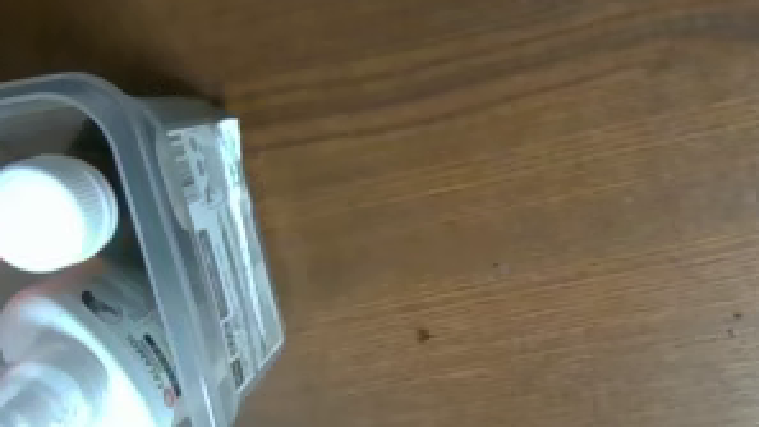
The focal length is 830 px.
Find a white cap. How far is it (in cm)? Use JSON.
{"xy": [47, 205], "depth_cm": 22.0}
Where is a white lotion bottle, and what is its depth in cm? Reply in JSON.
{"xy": [83, 389], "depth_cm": 23.9}
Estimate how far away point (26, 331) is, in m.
0.246
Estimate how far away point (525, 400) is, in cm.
34.8
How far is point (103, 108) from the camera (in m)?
0.230
